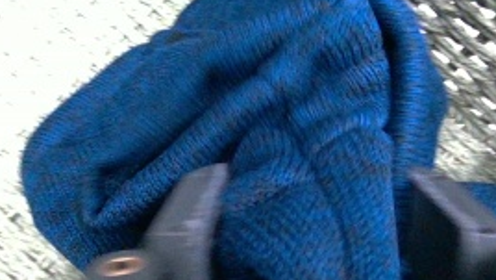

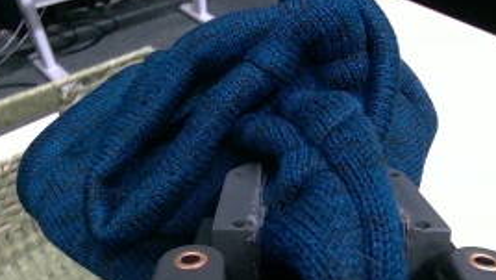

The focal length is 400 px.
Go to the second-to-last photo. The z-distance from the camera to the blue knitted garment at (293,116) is 9.5 cm.
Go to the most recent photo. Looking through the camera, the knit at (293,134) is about 9.3 cm away.
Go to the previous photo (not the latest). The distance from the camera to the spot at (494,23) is 12.8 cm.
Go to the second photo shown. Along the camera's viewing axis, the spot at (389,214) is 7.5 cm out.
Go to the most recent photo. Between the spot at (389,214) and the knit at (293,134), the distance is 2.9 cm.
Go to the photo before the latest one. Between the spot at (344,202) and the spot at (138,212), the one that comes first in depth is the spot at (344,202).
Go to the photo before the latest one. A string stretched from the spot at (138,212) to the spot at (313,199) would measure 4.6 cm.
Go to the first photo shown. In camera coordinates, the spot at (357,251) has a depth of 7.5 cm.
